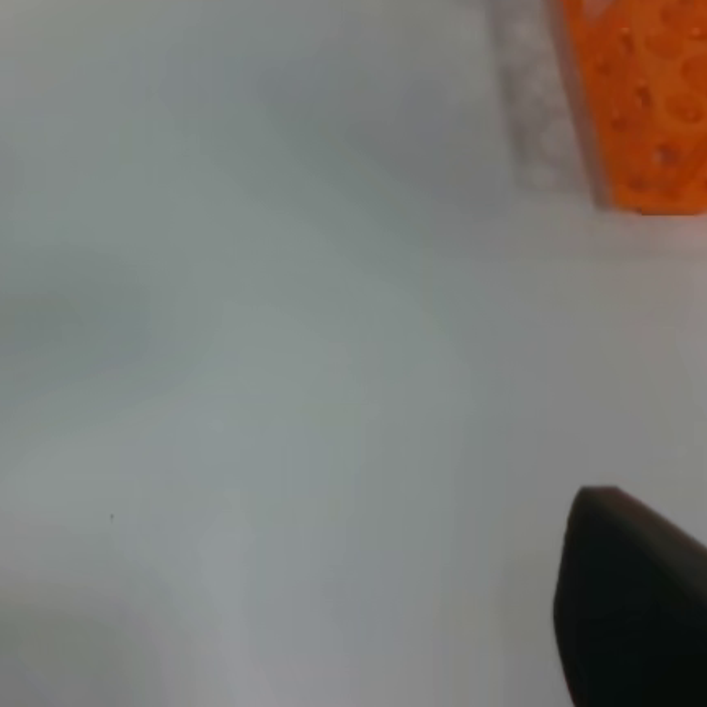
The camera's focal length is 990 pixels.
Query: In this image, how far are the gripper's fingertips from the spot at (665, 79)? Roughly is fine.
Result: 0.37 meters.
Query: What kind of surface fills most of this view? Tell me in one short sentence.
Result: It is a smooth, plain, pale grey surface with soft reflections.
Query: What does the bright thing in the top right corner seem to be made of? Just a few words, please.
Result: Plastic or rubber, by its look
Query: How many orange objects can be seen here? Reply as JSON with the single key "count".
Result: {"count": 1}
